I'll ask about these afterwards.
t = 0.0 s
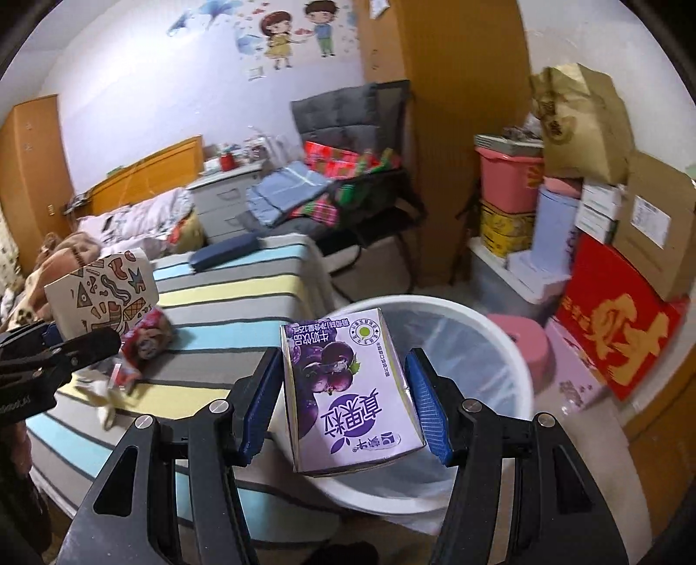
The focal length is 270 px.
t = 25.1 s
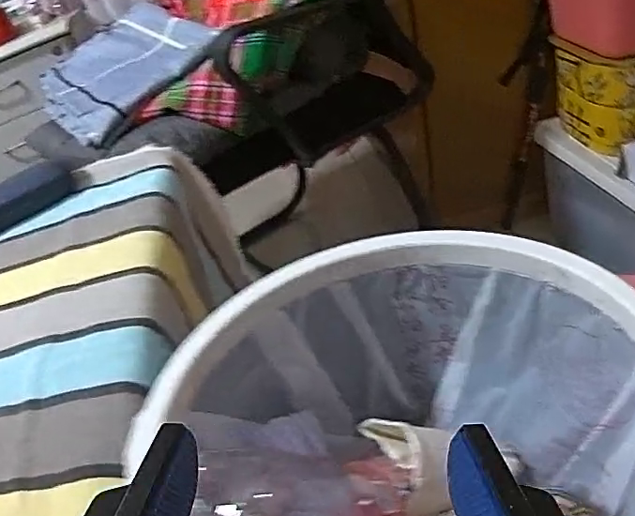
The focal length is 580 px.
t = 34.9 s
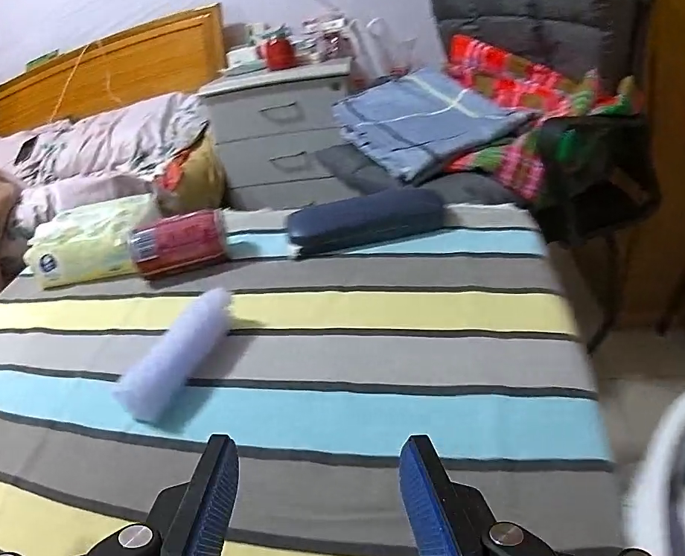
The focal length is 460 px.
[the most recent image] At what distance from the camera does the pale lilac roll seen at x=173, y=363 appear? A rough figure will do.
The pale lilac roll seen at x=173, y=363 sits about 265 millimeters away.
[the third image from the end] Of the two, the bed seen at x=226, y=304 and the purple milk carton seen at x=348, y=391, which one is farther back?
I think the bed.
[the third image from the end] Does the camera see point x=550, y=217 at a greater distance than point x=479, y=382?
yes
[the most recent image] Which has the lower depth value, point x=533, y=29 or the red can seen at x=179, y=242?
I'd say the red can seen at x=179, y=242.
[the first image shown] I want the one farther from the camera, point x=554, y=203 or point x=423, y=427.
Point x=554, y=203 is more distant.
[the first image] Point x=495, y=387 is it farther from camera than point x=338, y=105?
no
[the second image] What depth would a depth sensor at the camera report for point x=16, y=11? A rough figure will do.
Roughly 1146 millimeters.
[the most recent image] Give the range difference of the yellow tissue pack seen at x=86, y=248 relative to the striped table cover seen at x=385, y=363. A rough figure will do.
118 millimeters more distance.
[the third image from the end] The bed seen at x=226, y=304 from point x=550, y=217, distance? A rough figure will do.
Just about 845 millimeters.
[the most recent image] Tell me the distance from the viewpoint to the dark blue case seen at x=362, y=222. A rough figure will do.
Close to 395 millimeters.
